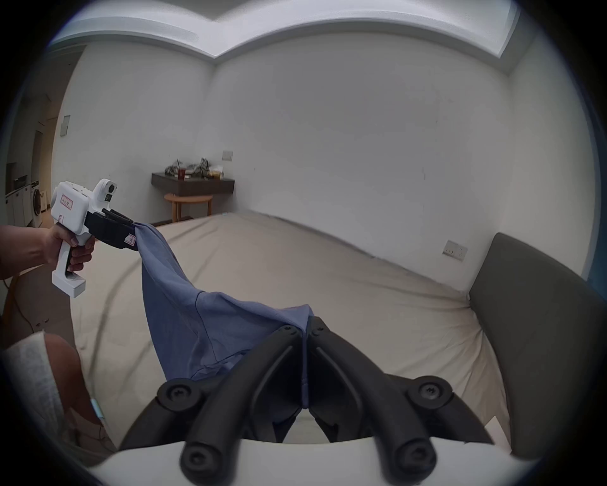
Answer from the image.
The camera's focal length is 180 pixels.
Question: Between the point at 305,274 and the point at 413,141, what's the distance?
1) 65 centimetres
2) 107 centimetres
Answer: 2

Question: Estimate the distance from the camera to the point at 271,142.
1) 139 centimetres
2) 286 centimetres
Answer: 1

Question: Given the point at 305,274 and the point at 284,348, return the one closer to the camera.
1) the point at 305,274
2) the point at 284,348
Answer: 2

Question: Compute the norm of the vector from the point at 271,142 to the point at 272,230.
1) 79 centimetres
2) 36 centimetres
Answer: 1

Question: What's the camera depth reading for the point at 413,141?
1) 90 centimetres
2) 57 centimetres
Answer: 1

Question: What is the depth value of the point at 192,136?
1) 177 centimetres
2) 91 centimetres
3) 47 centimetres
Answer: 1

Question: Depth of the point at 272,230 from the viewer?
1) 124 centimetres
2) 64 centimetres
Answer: 1

